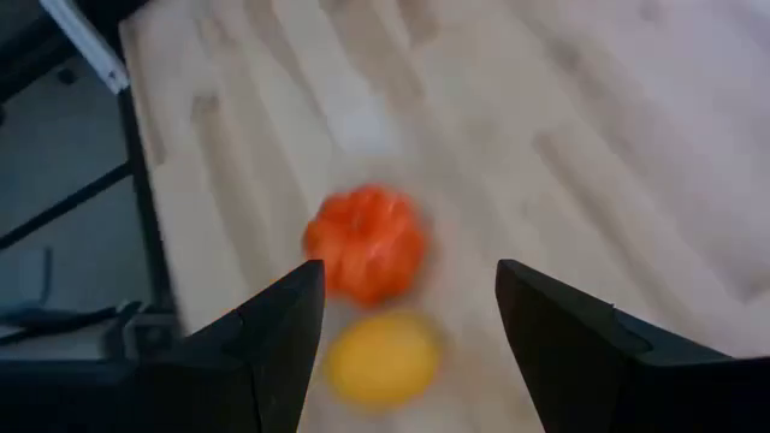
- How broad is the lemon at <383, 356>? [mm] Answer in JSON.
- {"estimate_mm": 67}
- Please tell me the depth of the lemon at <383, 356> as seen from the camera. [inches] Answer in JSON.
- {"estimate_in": 8.7}
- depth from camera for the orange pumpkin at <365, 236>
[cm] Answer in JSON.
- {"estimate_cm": 23.8}
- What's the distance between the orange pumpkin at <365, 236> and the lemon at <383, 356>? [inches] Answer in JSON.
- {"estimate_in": 2.7}
